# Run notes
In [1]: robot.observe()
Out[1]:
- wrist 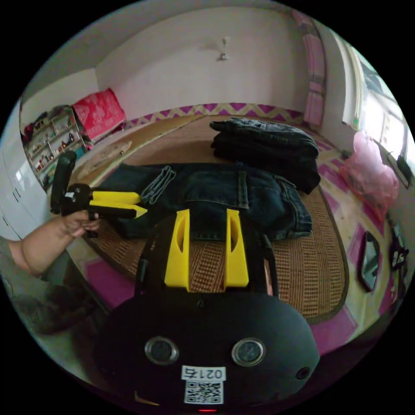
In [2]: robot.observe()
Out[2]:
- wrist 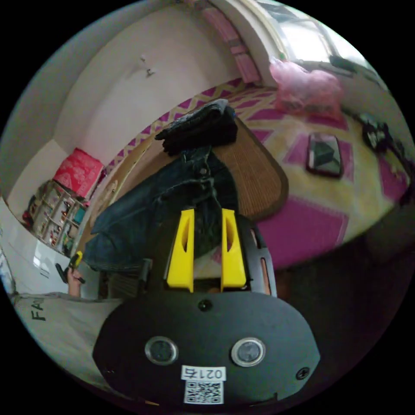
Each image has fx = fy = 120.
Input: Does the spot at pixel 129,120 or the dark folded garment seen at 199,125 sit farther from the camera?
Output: The spot at pixel 129,120
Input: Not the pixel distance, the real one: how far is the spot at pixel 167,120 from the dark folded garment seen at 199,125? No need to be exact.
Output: 178 centimetres
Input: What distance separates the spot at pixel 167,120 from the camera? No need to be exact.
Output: 164 centimetres
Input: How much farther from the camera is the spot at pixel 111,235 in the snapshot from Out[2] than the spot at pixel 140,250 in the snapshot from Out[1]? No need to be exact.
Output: 26 centimetres
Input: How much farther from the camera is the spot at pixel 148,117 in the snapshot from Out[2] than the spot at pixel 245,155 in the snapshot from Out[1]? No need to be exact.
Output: 115 centimetres
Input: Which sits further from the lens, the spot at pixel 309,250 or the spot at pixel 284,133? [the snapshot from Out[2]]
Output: The spot at pixel 284,133
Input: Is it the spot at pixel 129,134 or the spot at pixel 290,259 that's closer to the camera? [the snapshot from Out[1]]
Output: The spot at pixel 290,259
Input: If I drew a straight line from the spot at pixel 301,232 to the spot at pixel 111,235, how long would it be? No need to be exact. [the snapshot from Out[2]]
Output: 73 centimetres
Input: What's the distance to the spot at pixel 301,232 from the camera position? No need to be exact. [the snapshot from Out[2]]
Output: 18 centimetres
